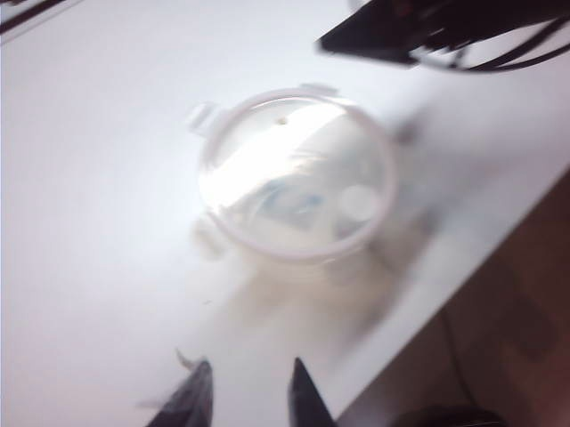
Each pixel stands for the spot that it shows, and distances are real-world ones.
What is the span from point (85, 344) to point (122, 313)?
0.124ft

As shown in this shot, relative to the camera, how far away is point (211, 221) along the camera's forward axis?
15.41 inches

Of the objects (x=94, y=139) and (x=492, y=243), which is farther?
(x=94, y=139)

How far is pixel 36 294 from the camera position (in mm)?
363

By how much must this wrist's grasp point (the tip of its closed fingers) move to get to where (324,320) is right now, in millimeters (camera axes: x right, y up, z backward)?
(37, -55, -258)

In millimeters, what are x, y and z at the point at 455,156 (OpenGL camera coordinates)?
(169, 61, -421)

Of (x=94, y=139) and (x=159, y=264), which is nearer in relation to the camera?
(x=159, y=264)

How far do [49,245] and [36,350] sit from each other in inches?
3.69

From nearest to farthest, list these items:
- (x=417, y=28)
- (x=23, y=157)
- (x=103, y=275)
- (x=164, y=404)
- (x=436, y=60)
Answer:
1. (x=417, y=28)
2. (x=164, y=404)
3. (x=103, y=275)
4. (x=23, y=157)
5. (x=436, y=60)

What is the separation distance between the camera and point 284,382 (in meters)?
0.33

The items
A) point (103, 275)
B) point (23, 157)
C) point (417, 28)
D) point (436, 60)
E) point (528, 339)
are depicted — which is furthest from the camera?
point (528, 339)

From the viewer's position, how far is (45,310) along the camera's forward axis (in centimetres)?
35.7

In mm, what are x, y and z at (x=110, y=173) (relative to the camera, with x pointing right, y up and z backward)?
(-185, 42, -413)

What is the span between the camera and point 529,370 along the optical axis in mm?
1018

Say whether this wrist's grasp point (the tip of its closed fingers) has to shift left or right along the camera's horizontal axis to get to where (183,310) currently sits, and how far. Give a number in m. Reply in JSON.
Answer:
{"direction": "left", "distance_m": 0.087}

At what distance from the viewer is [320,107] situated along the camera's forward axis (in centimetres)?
36.0

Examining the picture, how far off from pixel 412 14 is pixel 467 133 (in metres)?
0.18

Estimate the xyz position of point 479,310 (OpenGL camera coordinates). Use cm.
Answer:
(49.9, -25.7, -108.5)

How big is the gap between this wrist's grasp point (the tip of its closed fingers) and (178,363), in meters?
0.27

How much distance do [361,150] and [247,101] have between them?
0.11 metres

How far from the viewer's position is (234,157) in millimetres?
339

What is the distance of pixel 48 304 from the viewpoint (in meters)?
0.36

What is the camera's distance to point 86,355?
0.34 metres

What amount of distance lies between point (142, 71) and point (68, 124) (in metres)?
0.10

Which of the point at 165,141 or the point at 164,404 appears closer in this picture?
the point at 164,404

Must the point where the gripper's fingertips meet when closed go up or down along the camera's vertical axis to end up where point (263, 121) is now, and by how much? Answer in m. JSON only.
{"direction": "up", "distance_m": 0.120}

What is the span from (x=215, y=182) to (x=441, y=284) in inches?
8.62
